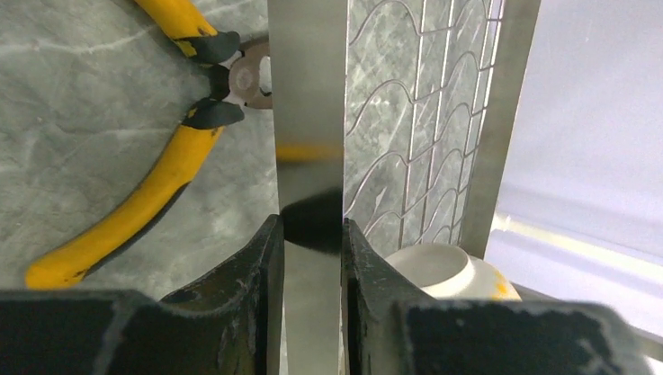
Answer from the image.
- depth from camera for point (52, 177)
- I'd estimate 12.4cm.
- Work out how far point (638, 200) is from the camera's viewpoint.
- That's 67.7cm.
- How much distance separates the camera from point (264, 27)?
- The depth is 17.9cm.
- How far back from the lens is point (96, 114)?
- That's 13.0cm.
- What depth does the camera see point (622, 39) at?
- Maybe 43.4cm.
